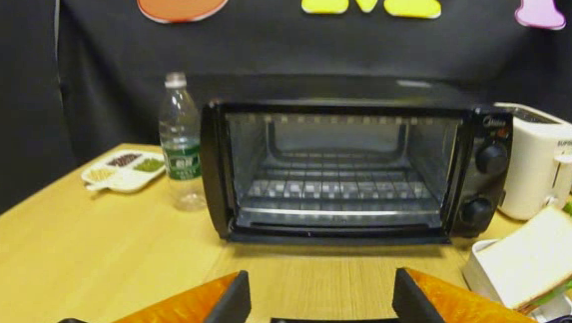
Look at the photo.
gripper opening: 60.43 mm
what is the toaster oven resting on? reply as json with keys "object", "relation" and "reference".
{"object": "toaster oven", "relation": "on", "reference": "wooden table"}
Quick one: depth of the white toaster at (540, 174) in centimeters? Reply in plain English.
The camera is separated from the white toaster at (540, 174) by 31 cm.
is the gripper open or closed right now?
it's open
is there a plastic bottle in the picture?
yes, there's a clear plastic bottle with a green label.
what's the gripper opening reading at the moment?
the gripper opening reads 60.43 mm.
